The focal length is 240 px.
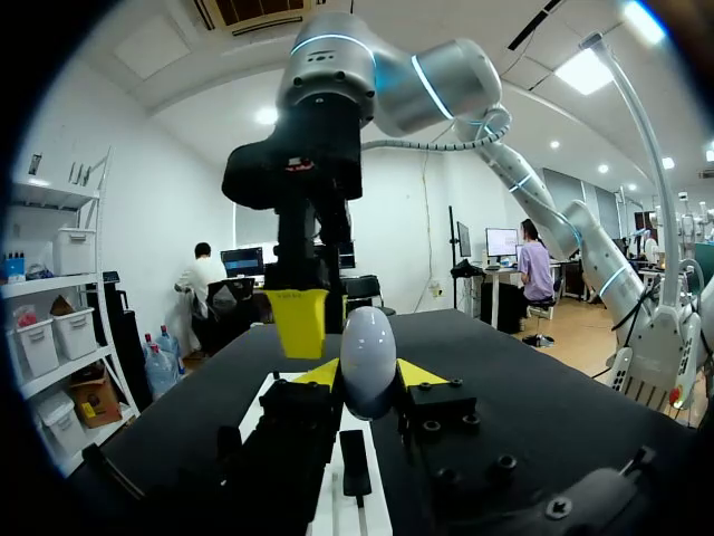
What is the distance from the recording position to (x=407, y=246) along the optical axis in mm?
3010

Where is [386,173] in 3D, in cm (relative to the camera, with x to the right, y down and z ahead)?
(25.0, -132.6, 295.4)

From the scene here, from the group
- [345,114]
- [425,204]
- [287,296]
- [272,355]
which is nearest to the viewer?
[287,296]

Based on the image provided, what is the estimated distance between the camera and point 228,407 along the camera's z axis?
253 mm

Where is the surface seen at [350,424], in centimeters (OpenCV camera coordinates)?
(-1.9, 17.3, 22.7)

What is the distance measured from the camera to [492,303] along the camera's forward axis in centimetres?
224.3

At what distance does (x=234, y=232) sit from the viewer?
280.6 centimetres

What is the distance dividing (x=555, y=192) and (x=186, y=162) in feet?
18.34

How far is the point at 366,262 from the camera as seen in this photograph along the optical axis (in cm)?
297.2

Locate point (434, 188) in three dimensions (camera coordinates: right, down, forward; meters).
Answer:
(0.919, -1.165, 3.012)

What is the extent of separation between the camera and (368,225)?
295.9cm

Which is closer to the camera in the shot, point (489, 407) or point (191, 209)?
point (489, 407)

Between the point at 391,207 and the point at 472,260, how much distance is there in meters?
1.30

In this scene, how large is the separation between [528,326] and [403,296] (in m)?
1.63

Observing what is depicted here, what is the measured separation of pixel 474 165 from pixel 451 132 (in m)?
0.68

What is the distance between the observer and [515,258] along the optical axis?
2.59m

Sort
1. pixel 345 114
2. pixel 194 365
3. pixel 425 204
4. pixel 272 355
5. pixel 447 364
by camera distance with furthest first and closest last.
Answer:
1. pixel 425 204
2. pixel 194 365
3. pixel 272 355
4. pixel 447 364
5. pixel 345 114

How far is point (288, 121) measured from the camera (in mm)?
146

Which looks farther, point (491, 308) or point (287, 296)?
point (491, 308)

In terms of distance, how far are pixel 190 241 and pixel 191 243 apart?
0.04 m

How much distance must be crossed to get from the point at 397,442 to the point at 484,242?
3252mm

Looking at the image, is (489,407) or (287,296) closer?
(287,296)

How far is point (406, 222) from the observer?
118.13 inches
